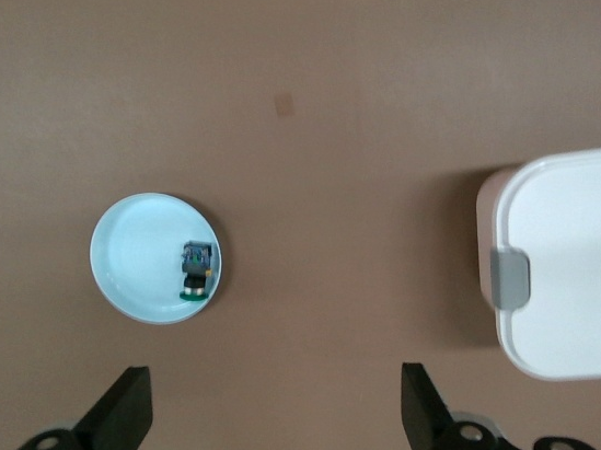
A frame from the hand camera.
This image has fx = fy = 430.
The light blue plate: how wide? In centimeters, please. Answer in JSON. -> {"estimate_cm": 18.3}
what depth is the light blue plate at
In centimeters, please. Answer in JSON. -> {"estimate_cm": 59.4}
